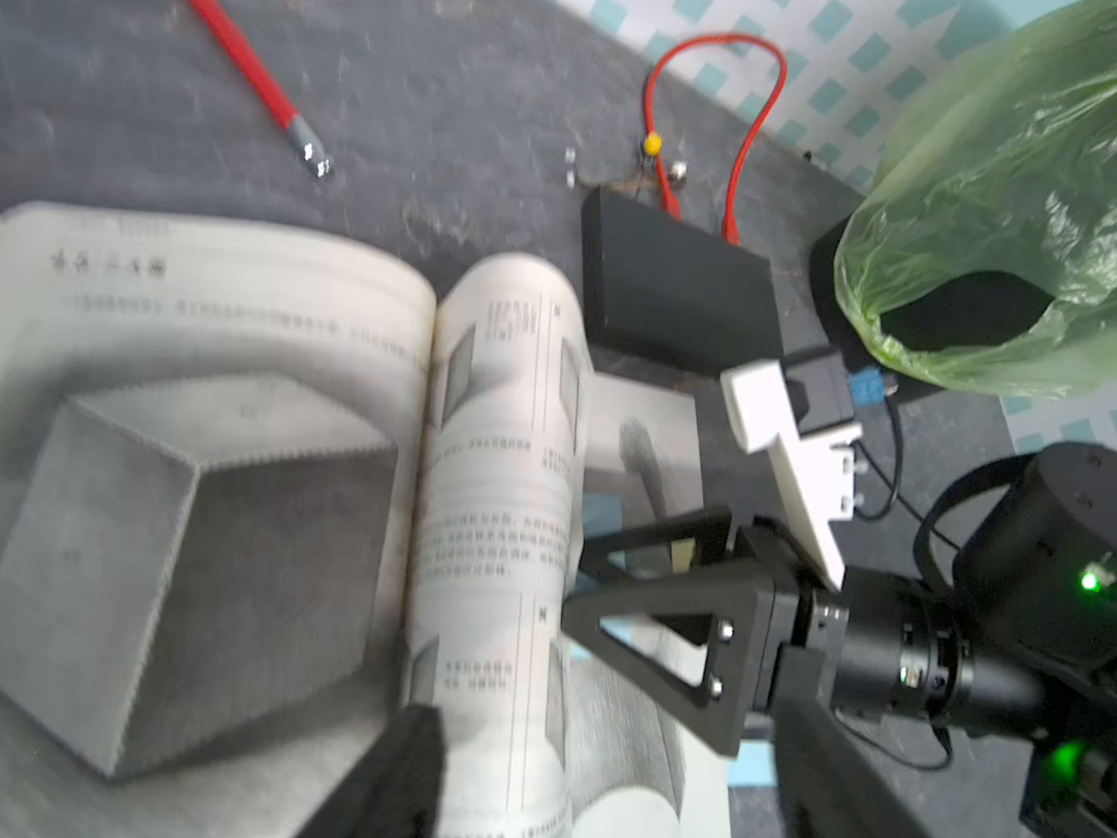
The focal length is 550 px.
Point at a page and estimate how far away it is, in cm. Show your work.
Position in the image: (513, 369)
Edge pixels: (410, 589), (562, 595)
Apparent span = sqrt((562 - 410)^2 + (595 - 589)^2) = 152 px
Real span: about 5.4 cm
Depth = focal length * real span / apparent span = 550 * 5.4 / 152 = 19.5 cm
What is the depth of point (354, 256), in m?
0.26
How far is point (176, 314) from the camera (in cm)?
22.7
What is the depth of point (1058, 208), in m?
0.31
